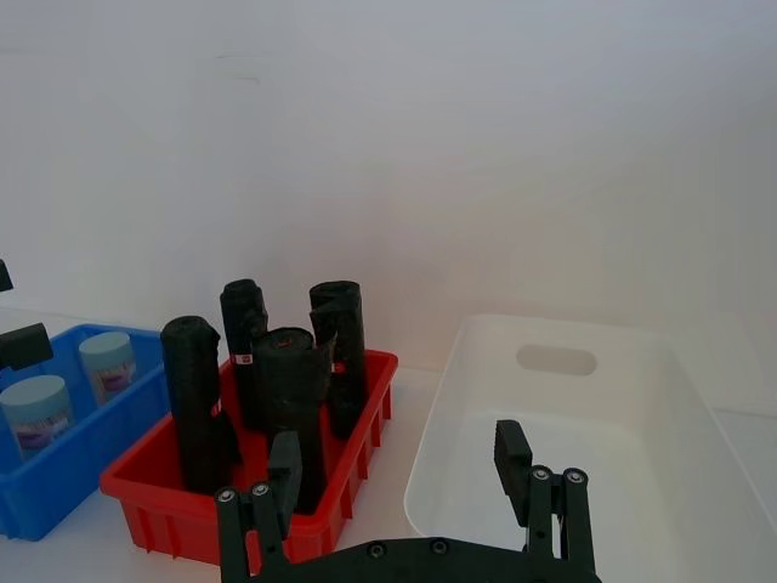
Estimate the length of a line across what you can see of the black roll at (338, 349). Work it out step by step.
Physical size ≈ 15.7 cm
Endpoints: (334, 282), (345, 437)
Size in pixels = √((345 - 334)² + (437 - 282)²) = 155 px
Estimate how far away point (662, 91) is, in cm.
43.7
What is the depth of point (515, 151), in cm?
49.3
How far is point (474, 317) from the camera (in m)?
0.489
